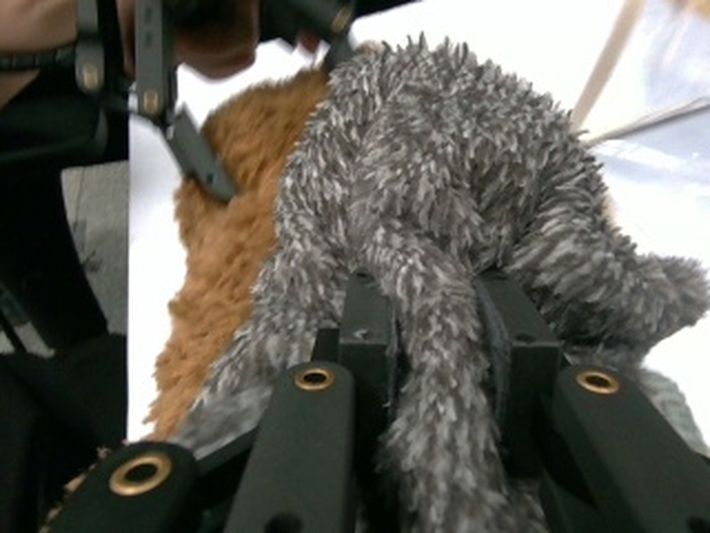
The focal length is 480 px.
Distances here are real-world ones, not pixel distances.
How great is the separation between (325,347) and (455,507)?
3.3cm

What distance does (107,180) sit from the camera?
5.250 feet

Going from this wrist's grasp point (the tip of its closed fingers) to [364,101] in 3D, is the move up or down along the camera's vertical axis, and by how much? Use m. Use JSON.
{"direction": "up", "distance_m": 0.050}

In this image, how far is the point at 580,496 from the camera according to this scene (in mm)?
60

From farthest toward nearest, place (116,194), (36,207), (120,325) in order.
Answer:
(116,194)
(120,325)
(36,207)

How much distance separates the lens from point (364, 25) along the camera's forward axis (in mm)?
495

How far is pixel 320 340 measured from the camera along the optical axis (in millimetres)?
85

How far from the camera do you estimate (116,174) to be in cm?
161.8

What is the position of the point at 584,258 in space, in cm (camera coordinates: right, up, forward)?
(4.6, 0.2, 9.3)

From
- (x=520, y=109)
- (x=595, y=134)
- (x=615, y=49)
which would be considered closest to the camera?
(x=520, y=109)

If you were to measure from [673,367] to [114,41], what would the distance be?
278mm

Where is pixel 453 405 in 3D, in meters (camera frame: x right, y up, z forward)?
(0.015, -0.021, 0.073)

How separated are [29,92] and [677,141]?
1.673ft

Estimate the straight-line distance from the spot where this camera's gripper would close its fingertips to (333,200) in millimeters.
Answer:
29

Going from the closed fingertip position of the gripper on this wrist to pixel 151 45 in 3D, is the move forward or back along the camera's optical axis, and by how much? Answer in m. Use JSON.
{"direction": "forward", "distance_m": 0.077}

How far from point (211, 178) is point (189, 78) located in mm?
325

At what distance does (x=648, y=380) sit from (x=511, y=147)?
0.06m

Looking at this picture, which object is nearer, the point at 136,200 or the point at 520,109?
the point at 520,109

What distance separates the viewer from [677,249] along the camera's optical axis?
0.842ft

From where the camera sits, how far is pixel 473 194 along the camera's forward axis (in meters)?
0.10

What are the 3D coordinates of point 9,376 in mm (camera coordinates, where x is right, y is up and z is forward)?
(-226, -72, 327)

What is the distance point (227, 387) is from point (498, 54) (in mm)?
421

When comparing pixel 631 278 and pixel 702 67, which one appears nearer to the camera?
pixel 631 278

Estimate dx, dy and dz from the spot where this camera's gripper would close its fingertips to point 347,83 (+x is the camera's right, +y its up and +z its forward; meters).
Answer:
(-0.016, 0.057, 0.021)

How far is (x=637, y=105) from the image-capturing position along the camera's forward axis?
0.34 metres

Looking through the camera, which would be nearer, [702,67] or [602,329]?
[602,329]

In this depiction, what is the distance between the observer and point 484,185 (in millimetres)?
104
